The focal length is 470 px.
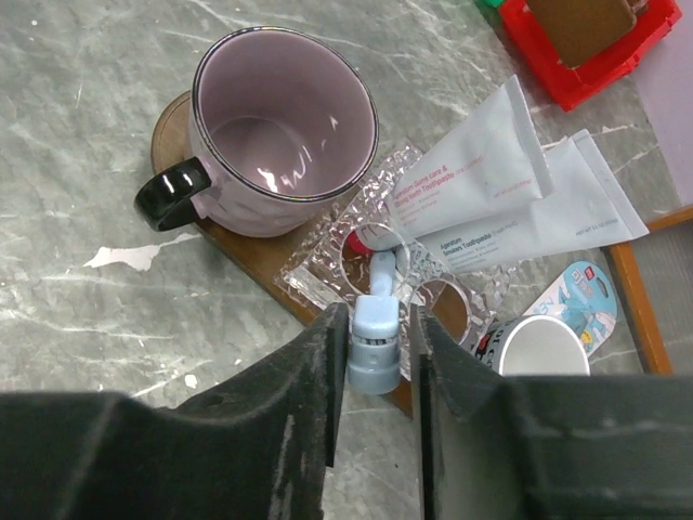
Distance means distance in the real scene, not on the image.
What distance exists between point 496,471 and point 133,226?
29.5cm

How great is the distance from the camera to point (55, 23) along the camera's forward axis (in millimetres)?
303

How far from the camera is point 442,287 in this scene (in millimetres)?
253

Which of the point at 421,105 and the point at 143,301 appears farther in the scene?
the point at 421,105

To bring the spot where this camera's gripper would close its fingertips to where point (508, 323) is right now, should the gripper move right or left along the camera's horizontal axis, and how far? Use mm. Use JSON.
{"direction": "right", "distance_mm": 82}

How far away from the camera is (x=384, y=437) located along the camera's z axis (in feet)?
1.08

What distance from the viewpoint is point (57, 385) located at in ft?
0.88

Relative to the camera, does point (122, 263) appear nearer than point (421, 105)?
Yes

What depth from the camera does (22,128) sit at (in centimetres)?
28.6

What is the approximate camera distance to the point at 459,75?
1.395ft

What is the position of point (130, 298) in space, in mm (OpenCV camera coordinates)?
(-125, 22, 288)

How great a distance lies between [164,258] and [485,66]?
1.109ft

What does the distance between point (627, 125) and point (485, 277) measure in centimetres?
39.7

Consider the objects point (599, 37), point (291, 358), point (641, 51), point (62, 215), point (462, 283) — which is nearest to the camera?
point (291, 358)

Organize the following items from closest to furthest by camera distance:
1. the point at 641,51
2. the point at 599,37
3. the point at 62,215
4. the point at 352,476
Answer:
1. the point at 62,215
2. the point at 352,476
3. the point at 599,37
4. the point at 641,51

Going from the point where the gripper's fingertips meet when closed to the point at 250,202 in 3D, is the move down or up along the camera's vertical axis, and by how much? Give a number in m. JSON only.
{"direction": "up", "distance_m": 0.045}

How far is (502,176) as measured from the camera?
0.19m

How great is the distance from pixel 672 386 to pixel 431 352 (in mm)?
66

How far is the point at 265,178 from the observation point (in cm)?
30.0

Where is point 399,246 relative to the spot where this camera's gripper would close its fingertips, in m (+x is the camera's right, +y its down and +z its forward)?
(0.018, -0.025, 0.101)

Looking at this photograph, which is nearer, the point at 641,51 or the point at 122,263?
the point at 122,263

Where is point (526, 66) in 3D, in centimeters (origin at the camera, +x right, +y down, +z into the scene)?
(18.5, -19.9, 46.3)

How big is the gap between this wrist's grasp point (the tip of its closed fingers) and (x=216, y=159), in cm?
10.7

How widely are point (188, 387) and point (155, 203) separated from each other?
0.13m

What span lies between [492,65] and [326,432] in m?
0.43

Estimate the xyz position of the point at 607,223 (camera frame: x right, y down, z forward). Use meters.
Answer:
(0.107, -0.015, 0.181)

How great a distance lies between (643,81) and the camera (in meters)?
0.53
